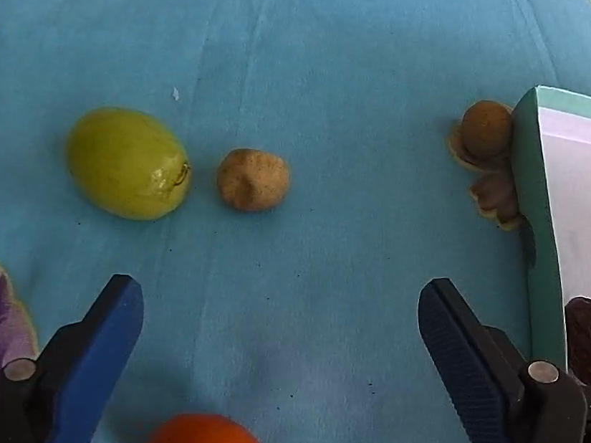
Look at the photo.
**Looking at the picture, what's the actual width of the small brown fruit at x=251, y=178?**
26 mm

